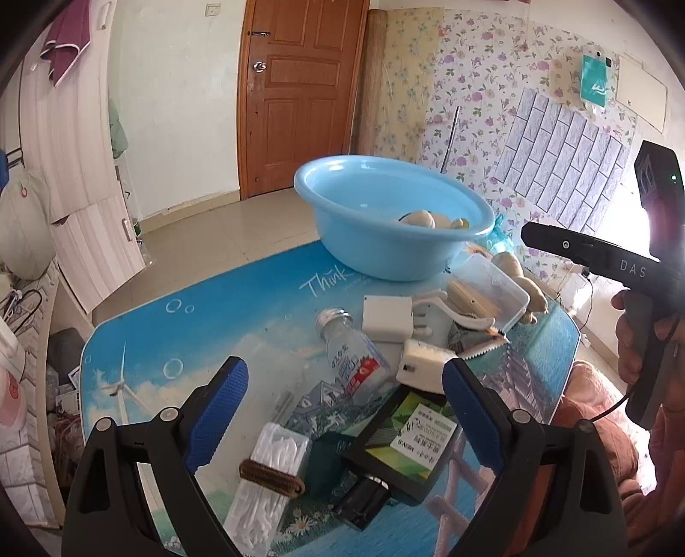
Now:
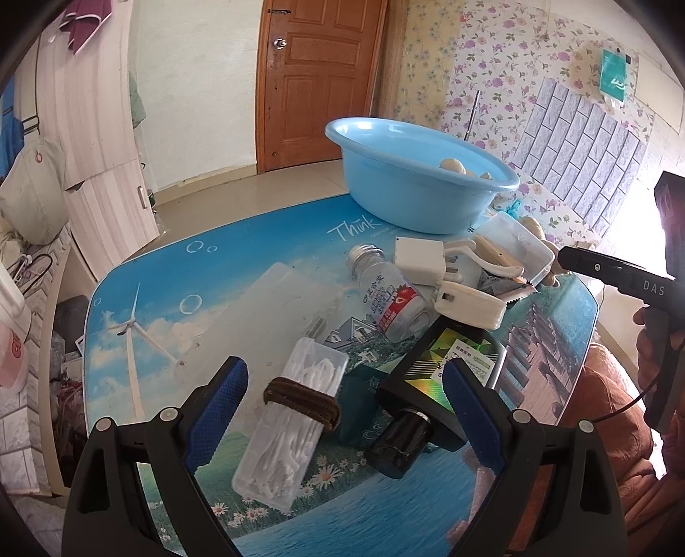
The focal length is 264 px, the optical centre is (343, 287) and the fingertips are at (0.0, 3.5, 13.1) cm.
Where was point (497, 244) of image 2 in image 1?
[472, 288]
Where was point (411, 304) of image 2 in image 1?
[374, 374]
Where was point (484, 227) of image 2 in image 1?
[459, 269]
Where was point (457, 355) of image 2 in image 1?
[419, 418]
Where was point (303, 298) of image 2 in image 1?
[273, 373]
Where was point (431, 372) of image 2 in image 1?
[391, 440]
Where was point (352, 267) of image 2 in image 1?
[320, 331]
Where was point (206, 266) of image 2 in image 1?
[186, 327]
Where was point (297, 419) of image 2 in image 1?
[268, 490]
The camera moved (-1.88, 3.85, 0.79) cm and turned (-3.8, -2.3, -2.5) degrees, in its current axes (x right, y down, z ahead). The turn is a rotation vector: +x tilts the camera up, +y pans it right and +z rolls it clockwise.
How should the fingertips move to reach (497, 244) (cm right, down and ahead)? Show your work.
Match in image 1: (472, 288)
Lens distortion: too large to triangulate
Depth ~ 25.6 cm
Right of the camera ~ 17.2 cm
Down from the camera ~ -4.7 cm
From the fingertips = (right, down, depth) - fingertips = (17.2, -4.7, 25.6) - (0.0, 3.5, 13.1) = (17.2, -8.2, 12.5) cm
Between the fingers? no
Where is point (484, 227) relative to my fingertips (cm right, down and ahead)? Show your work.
Match in image 1: (459, 269)
Lens distortion: too large to triangulate
Depth ~ 26.9 cm
Right of the camera ~ 16.3 cm
Down from the camera ~ -6.9 cm
From the fingertips = (right, down, depth) - fingertips = (16.3, -6.9, 26.9) - (0.0, 3.5, 13.1) = (16.3, -10.4, 13.8) cm
Between the fingers? no
